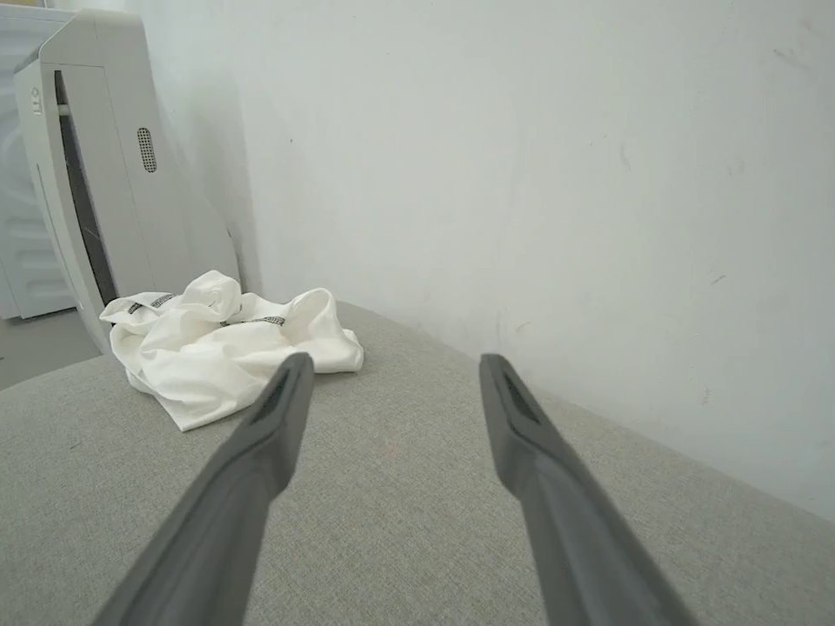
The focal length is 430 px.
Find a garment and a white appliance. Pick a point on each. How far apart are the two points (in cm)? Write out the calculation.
Garment: pixel (197, 353), depth ~ 37.9 cm
White appliance: pixel (140, 237), depth ~ 91.7 cm
Offset in the image plane ~ 42.5 cm
Depth offset = 91.7 - 37.9 = 53.8 cm
Straight-line distance = sqrt(offset in the image plane**2 + depth offset**2) = sqrt(42.5**2 + 53.8**2) = 68.6 cm
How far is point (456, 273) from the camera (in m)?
0.662
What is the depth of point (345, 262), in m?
0.856
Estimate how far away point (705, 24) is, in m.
0.368
